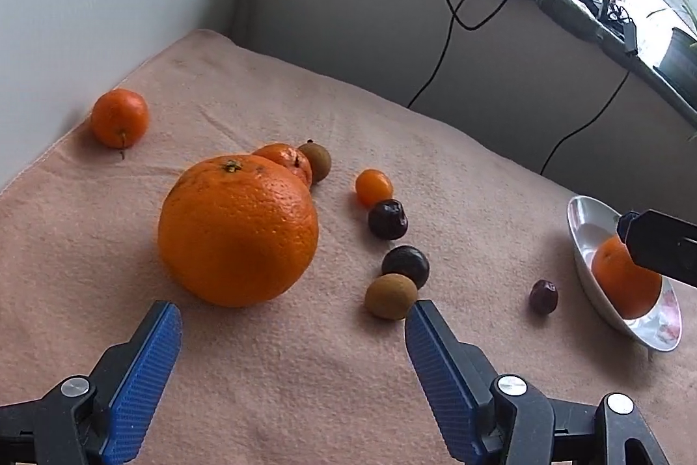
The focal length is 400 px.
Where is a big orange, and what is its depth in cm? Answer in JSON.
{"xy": [238, 230], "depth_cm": 15.4}
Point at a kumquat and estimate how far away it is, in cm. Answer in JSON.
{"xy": [373, 186], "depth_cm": 25.6}
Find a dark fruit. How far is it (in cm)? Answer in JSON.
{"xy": [543, 295], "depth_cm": 23.2}
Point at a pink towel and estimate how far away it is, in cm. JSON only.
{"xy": [302, 421], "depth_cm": 15.0}
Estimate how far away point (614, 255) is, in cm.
23.4
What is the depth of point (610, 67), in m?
0.42
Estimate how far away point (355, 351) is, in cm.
18.0
